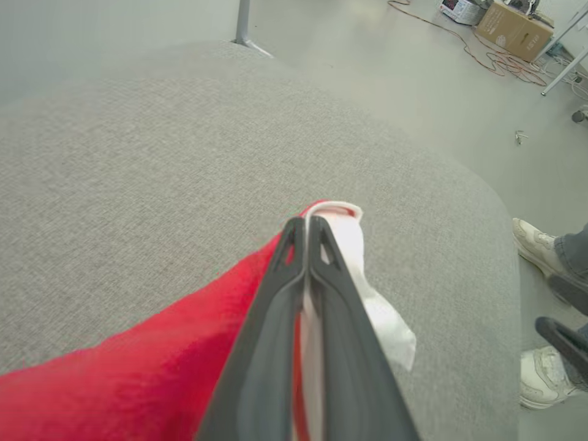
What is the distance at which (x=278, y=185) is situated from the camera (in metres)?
0.24

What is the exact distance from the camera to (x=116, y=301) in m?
0.15

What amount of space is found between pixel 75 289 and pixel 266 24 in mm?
1557

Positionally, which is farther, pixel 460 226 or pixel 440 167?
pixel 440 167

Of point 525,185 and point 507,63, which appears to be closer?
point 525,185

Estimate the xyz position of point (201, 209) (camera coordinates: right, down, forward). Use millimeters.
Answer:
(-65, -8, 213)

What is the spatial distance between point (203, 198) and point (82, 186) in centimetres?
7.5

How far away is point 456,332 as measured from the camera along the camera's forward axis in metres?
0.20

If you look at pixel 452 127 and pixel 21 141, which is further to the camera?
pixel 452 127

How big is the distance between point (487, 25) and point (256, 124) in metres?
2.69

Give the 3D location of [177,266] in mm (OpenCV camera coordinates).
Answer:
(-69, 28, 182)

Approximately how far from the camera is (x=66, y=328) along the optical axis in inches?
5.46

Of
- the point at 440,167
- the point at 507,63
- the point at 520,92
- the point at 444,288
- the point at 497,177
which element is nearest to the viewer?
the point at 444,288

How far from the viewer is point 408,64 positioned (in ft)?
5.03

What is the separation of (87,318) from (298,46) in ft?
4.80

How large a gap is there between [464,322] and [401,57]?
1.72 meters

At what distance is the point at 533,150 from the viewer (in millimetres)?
1359

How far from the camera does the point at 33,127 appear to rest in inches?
8.05

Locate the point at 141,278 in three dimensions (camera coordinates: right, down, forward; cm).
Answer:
(-8.5, 3.2, 16.8)

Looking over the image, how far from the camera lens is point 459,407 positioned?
0.17 meters

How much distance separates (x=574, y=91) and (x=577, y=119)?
518mm

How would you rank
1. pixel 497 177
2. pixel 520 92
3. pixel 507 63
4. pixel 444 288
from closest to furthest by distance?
1. pixel 444 288
2. pixel 497 177
3. pixel 520 92
4. pixel 507 63

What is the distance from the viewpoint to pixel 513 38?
6.819 feet
